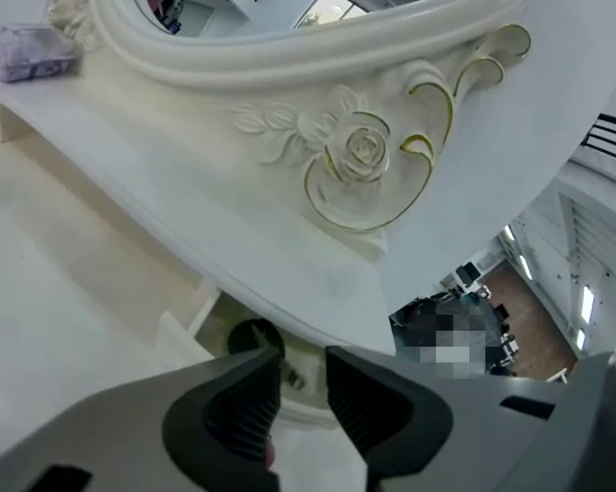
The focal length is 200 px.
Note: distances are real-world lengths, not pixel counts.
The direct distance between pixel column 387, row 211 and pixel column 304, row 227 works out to 93 mm.
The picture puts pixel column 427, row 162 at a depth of 177 mm.
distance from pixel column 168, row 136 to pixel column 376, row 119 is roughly 212 mm
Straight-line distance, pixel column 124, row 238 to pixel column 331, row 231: 228 mm.
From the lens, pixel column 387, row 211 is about 212 mm away.
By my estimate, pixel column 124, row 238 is 165 mm from the camera.
